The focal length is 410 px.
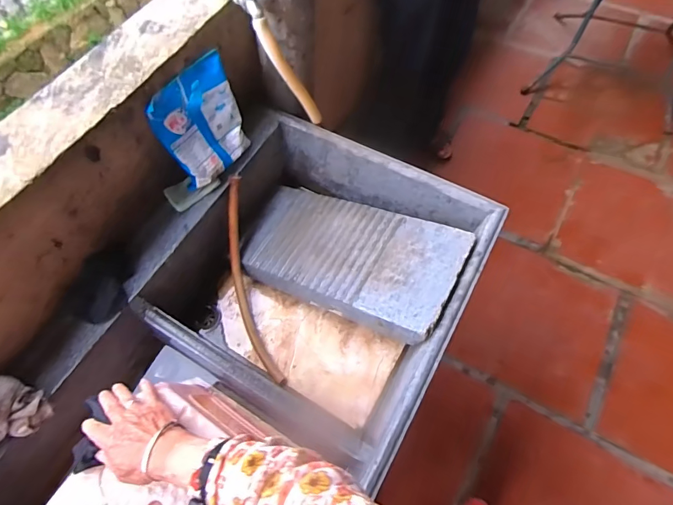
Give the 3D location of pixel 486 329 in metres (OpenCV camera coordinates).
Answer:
(0.560, 0.293, 1.625)

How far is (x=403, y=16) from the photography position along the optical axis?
1.200 metres

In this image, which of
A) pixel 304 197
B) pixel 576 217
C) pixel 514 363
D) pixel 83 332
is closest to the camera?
pixel 83 332

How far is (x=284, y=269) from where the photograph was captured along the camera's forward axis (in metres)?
0.815

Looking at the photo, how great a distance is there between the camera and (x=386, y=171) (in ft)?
2.799

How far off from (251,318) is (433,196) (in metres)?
0.444

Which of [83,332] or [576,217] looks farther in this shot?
[576,217]

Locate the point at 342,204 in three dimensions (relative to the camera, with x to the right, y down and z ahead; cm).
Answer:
(0.9, -10.3, 88.6)

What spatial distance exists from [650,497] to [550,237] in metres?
0.932

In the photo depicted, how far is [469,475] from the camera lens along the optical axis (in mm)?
1399

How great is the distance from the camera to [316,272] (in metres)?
0.793

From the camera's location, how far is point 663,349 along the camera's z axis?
1.667m

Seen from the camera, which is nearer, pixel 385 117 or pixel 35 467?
pixel 35 467

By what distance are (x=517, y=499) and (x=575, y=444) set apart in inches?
10.34

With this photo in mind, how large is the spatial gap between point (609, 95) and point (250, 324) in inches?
92.15

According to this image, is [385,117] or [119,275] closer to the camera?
[119,275]

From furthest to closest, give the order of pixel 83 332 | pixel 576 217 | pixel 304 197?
pixel 576 217 > pixel 304 197 > pixel 83 332

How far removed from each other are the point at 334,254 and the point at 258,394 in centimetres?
29.5

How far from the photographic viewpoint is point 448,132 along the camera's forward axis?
2007 mm

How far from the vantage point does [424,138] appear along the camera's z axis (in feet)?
5.380

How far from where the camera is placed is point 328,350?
85.2 centimetres

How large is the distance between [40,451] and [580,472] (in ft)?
5.059

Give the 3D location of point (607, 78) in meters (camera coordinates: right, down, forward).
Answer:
(1.379, -0.897, 2.270)
